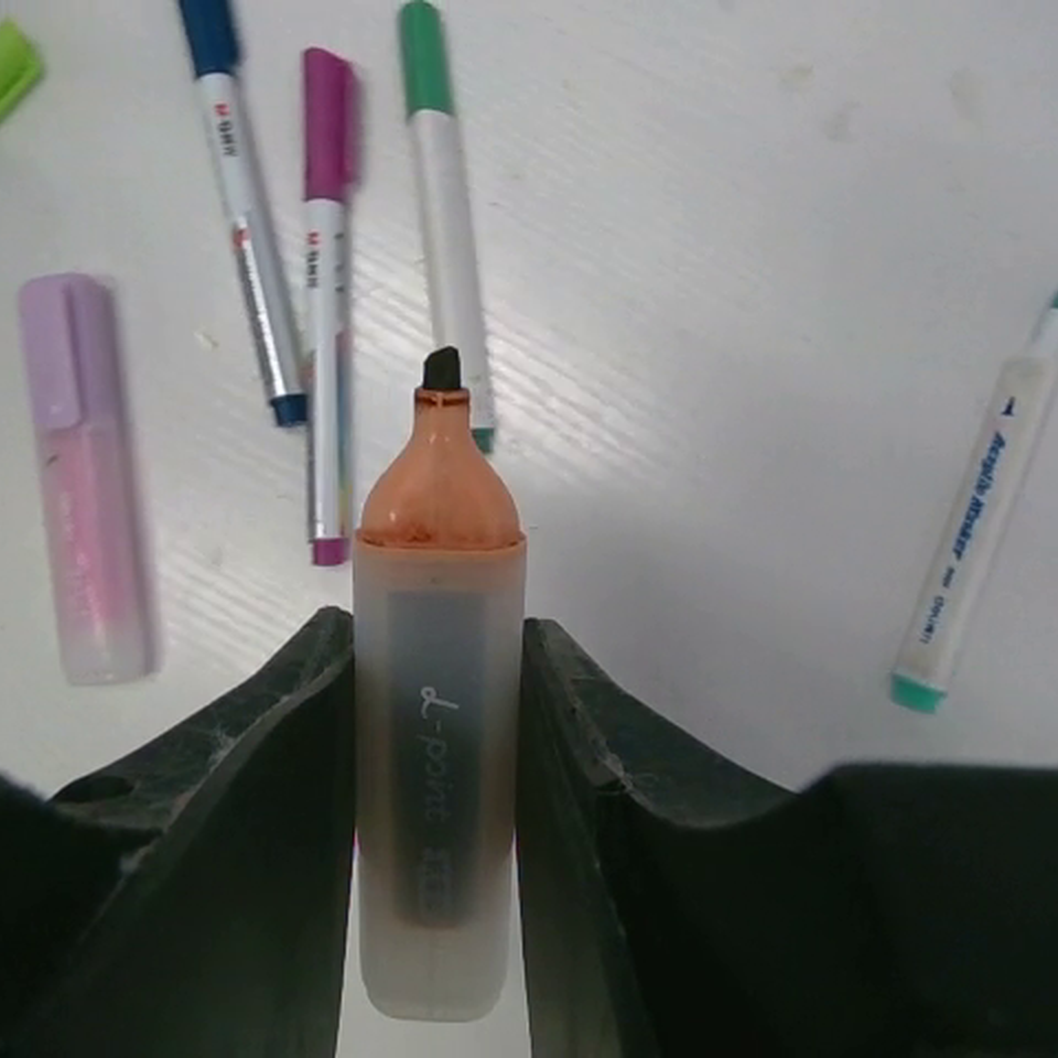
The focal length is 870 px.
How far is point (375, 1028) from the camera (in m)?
0.246
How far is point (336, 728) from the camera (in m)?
0.099
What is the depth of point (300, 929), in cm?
7.9
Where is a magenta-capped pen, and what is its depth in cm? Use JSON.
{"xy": [329, 78], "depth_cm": 23.1}
